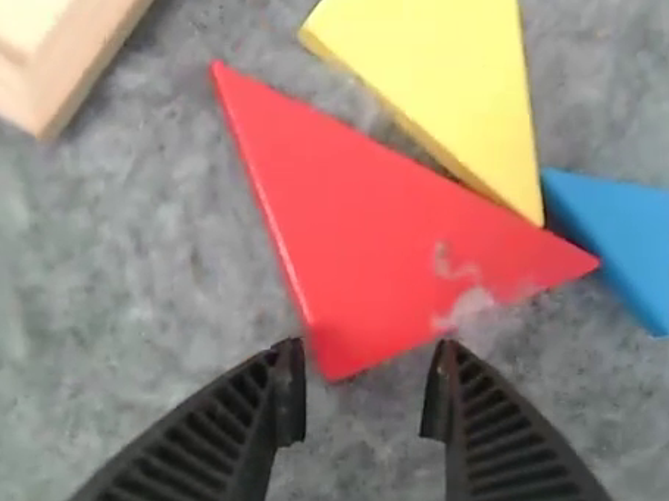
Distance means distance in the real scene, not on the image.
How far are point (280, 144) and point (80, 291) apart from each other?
0.162 feet

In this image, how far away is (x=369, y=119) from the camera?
14.8 centimetres

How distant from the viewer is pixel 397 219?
0.139 metres

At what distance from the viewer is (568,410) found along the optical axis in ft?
0.504

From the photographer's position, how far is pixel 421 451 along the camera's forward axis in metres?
0.146

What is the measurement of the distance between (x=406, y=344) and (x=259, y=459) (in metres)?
0.046

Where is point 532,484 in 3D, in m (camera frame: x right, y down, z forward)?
(0.028, 0.032, 0.091)

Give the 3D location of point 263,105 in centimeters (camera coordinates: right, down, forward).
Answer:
(-1.4, -2.9, 13.5)

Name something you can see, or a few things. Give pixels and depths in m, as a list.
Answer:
- red triangle [378,241]: 0.138 m
- small blue triangle [627,241]: 0.148 m
- yellow triangle [444,43]: 0.144 m

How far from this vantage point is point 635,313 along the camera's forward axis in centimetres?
15.2

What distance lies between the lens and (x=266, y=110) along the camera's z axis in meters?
0.135

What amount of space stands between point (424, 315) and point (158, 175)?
6.3 centimetres

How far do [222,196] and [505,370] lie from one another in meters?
0.075

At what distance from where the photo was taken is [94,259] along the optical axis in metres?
0.135

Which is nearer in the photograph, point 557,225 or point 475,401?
point 475,401

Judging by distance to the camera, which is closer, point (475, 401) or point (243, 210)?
point (475, 401)

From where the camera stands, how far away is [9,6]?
0.133 m

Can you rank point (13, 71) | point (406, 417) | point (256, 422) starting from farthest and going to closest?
point (406, 417) → point (13, 71) → point (256, 422)
